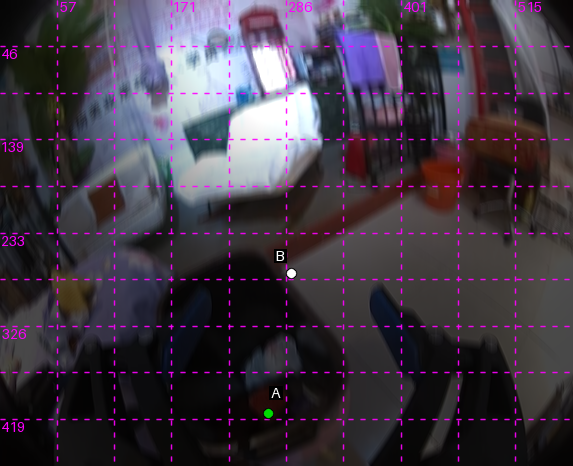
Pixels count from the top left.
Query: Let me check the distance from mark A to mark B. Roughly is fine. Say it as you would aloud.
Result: thirty-one inches
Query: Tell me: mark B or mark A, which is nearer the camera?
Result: mark A
